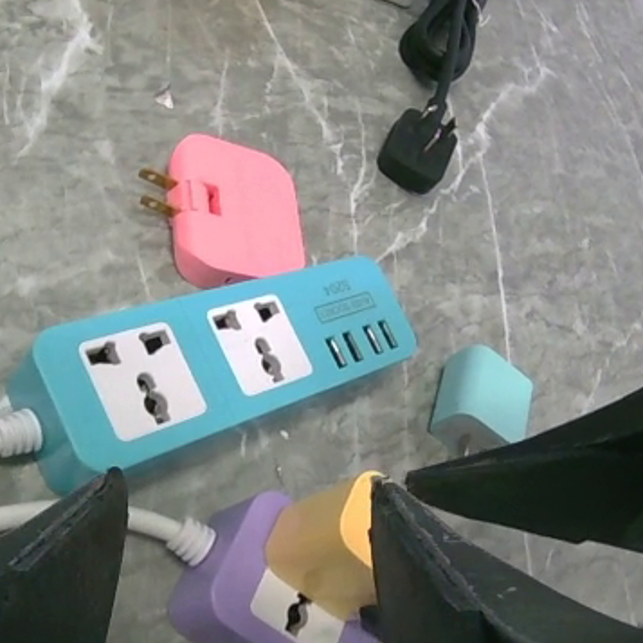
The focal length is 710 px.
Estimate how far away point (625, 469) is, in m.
0.180
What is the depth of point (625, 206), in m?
0.532
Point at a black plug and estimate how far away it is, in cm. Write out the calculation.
Location: (415, 153)
Edges: (400, 186), (439, 108)
Size in pixels = sqrt((439 - 400)^2 + (186 - 108)^2) = 87 px
Real size: about 4.5 cm
Distance from the camera = focal length * real size / size in pixels = 710 * 4.5 / 87 = 36.7 cm
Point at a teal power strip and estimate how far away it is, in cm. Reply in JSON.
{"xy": [126, 386], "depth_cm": 21.9}
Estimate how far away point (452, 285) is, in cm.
37.9
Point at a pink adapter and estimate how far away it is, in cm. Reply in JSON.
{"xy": [231, 197], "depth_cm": 29.1}
